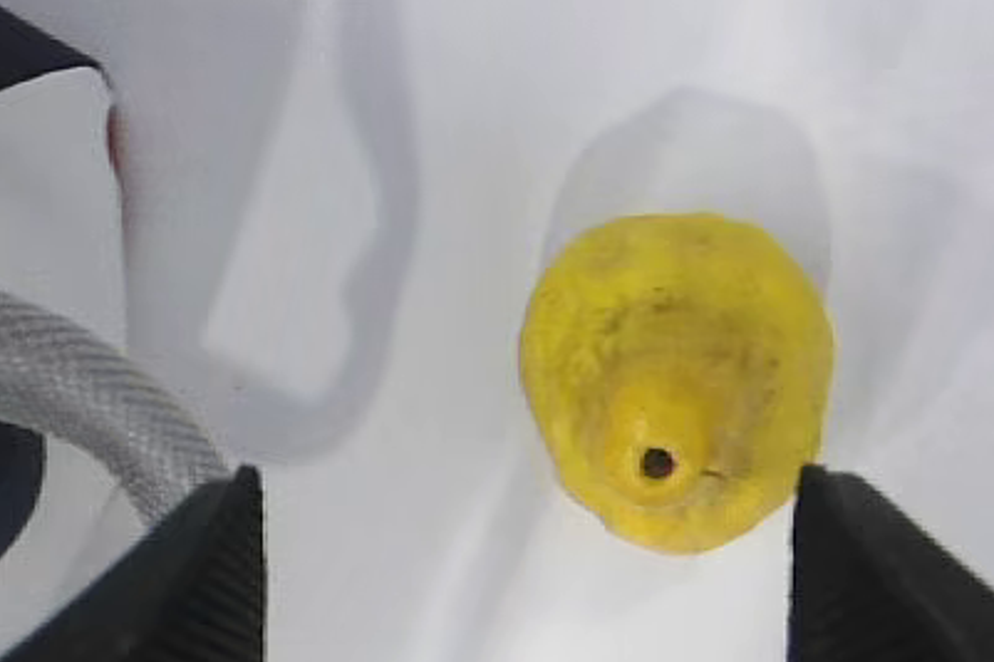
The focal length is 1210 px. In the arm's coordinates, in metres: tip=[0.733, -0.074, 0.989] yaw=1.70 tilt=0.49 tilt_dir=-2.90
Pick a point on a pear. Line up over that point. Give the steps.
Pear: pixel (675, 380)
Going straight down, the gripper lands at: (546, 465)
Gap right in the picture: about 0.023 m
Gap up in the picture: about 0.017 m
Picture right, in the arm's axes = (cos(yaw), sin(yaw)) = (cos(1.70), sin(1.70)) = (-0.129, 0.992)
Picture up, in the arm's axes = (-sin(yaw), cos(yaw)) = (-0.992, -0.129)
Move = gap right * picture right + gap up * picture up = 0.023 * (-0.129, 0.992) + 0.017 * (-0.992, -0.129) = (-0.020, 0.021) m
New position = tip + move = (0.733, -0.074) + (-0.020, 0.021) = (0.713, -0.053) m
Length of the move = sqrt((-0.020)^2 + 0.021^2) = 0.029 m
Lined up to begin with (within 0.02 m)? 0.029 >= 0.02, so no
